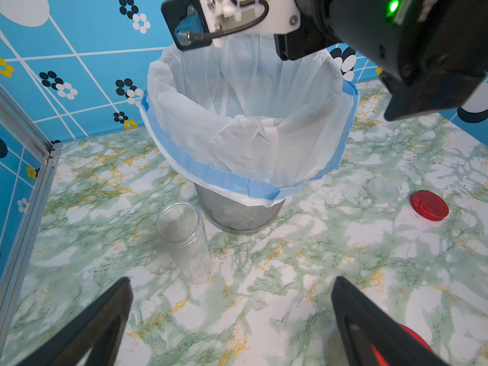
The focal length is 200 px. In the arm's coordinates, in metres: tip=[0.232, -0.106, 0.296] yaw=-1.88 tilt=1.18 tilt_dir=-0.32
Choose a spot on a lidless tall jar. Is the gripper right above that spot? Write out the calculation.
Lidless tall jar: pixel (183, 240)
Going straight down, the gripper lands at: (227, 338)
Error right in the picture ≈ -0.048 m
Error up in the picture ≈ 0.071 m
Picture right, in the arm's axes = (cos(yaw), sin(yaw)) = (cos(-1.88), sin(-1.88)) = (-0.304, -0.953)
Picture up, in the arm's axes = (-sin(yaw), cos(yaw)) = (0.953, -0.304)
Move = error right × picture right + error up × picture up = -0.048 × (-0.304, -0.953) + 0.071 × (0.953, -0.304) = (0.082, 0.024) m
Goal = tip + move = (0.232, -0.106) + (0.082, 0.024) = (0.314, -0.082) m
Distance to move = √(0.082² + 0.024²) = 0.085 m
Lined up (within 0.02 m)? 0.085 ≥ 0.02, so no
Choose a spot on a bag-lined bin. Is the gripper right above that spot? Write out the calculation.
Bag-lined bin: pixel (229, 177)
Going straight down, the gripper lands at: (227, 338)
Error right in the picture ≈ 0.003 m
Error up in the picture ≈ 0.131 m
Picture right, in the arm's axes = (cos(yaw), sin(yaw)) = (cos(-1.88), sin(-1.88)) = (-0.304, -0.953)
Picture up, in the arm's axes = (-sin(yaw), cos(yaw)) = (0.953, -0.304)
Move = error right × picture right + error up × picture up = 0.003 × (-0.304, -0.953) + 0.131 × (0.953, -0.304) = (0.124, -0.043) m
Goal = tip + move = (0.232, -0.106) + (0.124, -0.043) = (0.356, -0.149) m
Distance to move = √(0.124² + (-0.043)²) = 0.131 m
Lined up (within 0.02 m)? 0.131 ≥ 0.02, so no
